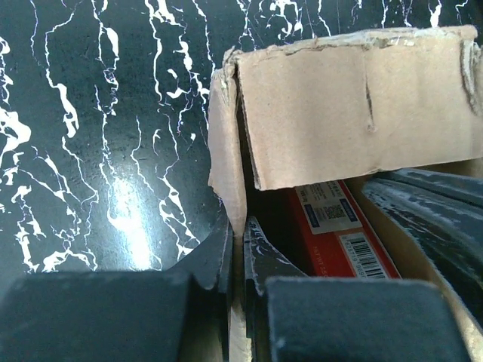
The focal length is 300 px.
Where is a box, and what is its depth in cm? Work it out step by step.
Position in the image: (343, 245)
Edges: (306, 249), (368, 223)
Span in the image = √((368 − 306)² + (249 − 223)²) = 67 px
Physical span ≈ 4.7 cm
Distance = focal length × physical span ÷ span in the image = 300 × 4.7 ÷ 67 = 21.0 cm
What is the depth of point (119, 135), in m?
0.304
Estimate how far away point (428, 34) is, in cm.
10.9
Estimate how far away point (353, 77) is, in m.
0.108
